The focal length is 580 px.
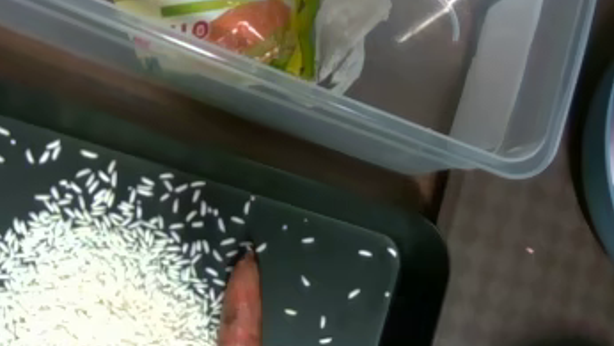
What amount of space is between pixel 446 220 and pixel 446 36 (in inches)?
4.10

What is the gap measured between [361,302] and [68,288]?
5.42 inches

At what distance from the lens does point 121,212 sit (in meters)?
0.275

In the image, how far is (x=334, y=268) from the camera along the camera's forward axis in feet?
0.960

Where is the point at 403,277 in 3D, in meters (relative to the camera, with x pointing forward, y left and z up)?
(0.296, -0.051, -0.055)

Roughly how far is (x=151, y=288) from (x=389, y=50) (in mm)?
172

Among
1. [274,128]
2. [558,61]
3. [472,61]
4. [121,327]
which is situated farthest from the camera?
[472,61]

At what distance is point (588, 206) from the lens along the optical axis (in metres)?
0.314

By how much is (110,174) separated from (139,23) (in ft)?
0.326

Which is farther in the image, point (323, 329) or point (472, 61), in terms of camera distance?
point (472, 61)

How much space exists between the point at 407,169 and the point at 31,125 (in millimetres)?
176

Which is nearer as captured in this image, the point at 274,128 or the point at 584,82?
the point at 274,128

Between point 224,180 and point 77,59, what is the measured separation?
0.285 feet

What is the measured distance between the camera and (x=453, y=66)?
321 mm

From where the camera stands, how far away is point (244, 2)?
9.74 inches

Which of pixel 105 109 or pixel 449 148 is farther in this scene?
pixel 105 109

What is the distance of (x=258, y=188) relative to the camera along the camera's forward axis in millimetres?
287

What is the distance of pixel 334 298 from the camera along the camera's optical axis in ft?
0.954

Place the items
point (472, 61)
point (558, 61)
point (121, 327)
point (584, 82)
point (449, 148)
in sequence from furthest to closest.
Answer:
point (584, 82), point (472, 61), point (121, 327), point (558, 61), point (449, 148)

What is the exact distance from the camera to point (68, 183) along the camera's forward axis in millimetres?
272

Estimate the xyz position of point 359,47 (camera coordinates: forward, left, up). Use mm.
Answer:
(282, -26, 61)

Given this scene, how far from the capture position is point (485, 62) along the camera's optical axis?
0.300m

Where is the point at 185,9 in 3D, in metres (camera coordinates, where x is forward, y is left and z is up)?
(0.247, 0.049, 0.067)
